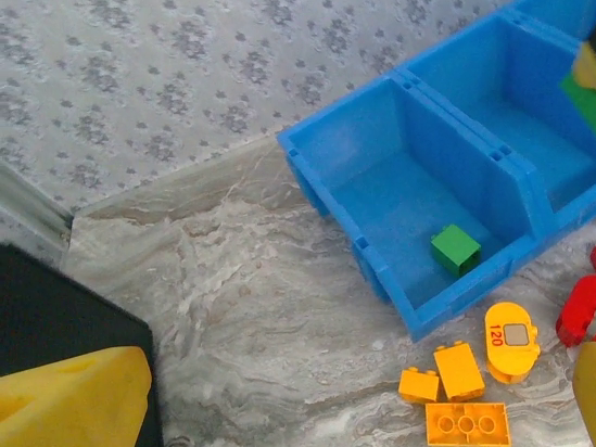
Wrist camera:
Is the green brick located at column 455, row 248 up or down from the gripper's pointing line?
Down
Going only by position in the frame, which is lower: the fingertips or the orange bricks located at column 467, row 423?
The orange bricks located at column 467, row 423
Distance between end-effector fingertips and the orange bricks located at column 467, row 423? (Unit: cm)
30.4 cm
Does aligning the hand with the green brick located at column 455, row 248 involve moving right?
Yes
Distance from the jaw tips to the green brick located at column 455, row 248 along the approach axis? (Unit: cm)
29.3 cm
